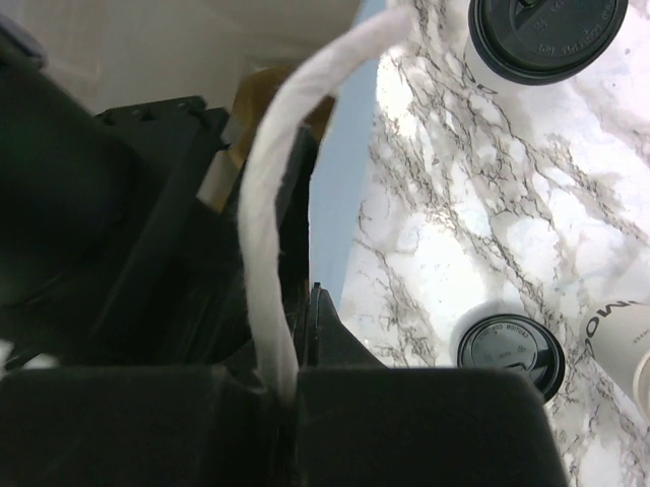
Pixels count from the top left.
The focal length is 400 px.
Q1. how far is it the surface at (549, 395) to the surface at (416, 132)
Measure in centimeters.
A1. 26.8

Q2. hey which is further back, the surface at (426, 176) or the surface at (41, 213)
A2. surface at (426, 176)

Q3. At what distance from the camera does the surface at (549, 395) appear in centimeters?
A3. 35.7

Q4. If you measured straight from the surface at (426, 176) to the surface at (7, 135) with a ruler, what would you get in centimeters?
A4. 33.9

